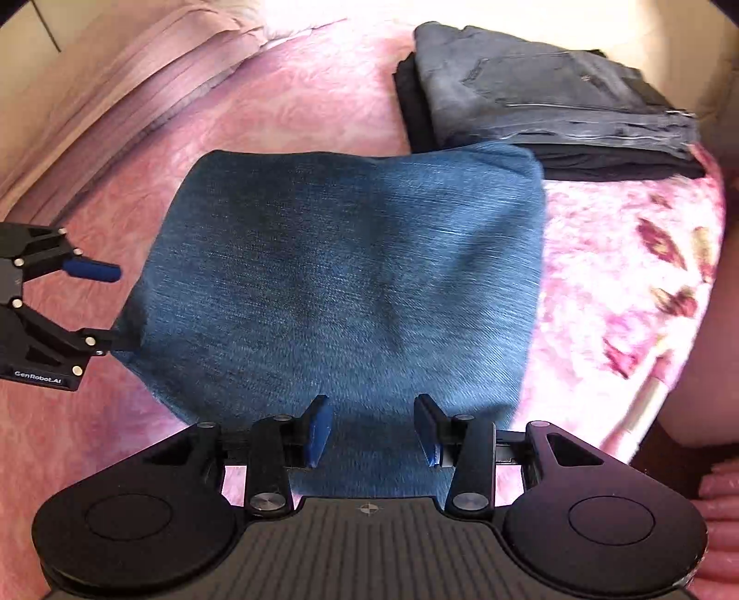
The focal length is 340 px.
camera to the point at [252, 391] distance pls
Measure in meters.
0.200
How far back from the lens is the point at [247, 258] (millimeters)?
247
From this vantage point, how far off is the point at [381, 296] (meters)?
0.215
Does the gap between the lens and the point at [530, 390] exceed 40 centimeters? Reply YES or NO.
NO
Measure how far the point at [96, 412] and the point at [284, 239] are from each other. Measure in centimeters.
27.2
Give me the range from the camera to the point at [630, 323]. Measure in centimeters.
21.5
